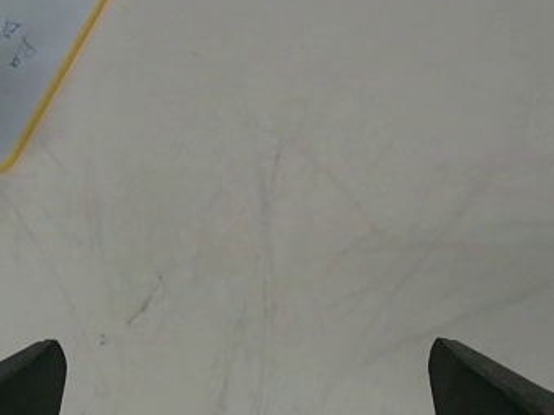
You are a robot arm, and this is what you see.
Prompt: Looking at this photo, what's the depth of the point at (525, 172)? (in centimetres) Reply in plain English.
Response: It's roughly 42.0 cm from the lens.

Prompt: Looking at this photo, what's the depth of the point at (193, 224)? (in centimetres) Reply in plain English.
Response: It's roughly 52.4 cm from the lens.

Prompt: Looking at this photo, what's the depth of the point at (428, 133)? (in centimetres) Reply in plain English.
Response: It's roughly 46.4 cm from the lens.

Prompt: Looking at this photo, what's the depth of the point at (530, 38)? (in centimetres) Reply in plain English.
Response: It's roughly 46.1 cm from the lens.

Prompt: Looking at this photo, what's the depth of the point at (123, 160)? (in centimetres) Reply in plain English.
Response: It's roughly 59.7 cm from the lens.

Prompt: Looking at this photo, what's the depth of the point at (432, 201)? (in centimetres) Reply in plain English.
Response: It's roughly 44.0 cm from the lens.

Prompt: please estimate depth for the point at (329, 252)
(in centimetres) Reply in plain English.
Response: Around 45.8 cm.

